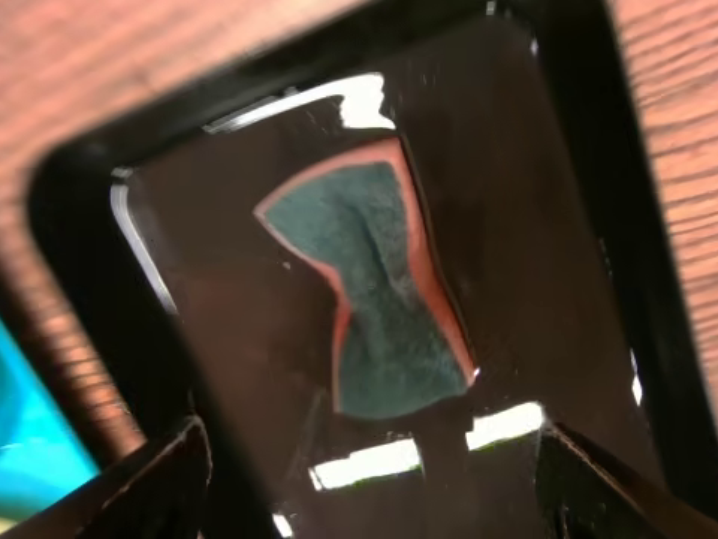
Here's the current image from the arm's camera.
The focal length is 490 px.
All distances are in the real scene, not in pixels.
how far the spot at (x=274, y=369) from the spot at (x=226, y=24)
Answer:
13.3 cm.
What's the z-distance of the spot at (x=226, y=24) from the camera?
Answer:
17.3 cm.
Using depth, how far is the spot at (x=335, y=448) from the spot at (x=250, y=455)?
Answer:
3.9 cm.
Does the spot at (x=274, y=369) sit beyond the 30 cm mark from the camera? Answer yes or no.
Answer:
No.
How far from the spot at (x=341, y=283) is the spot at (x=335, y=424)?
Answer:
6.4 cm.
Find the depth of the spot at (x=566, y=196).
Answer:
17.5 cm.
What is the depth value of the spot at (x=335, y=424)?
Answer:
20.9 cm.
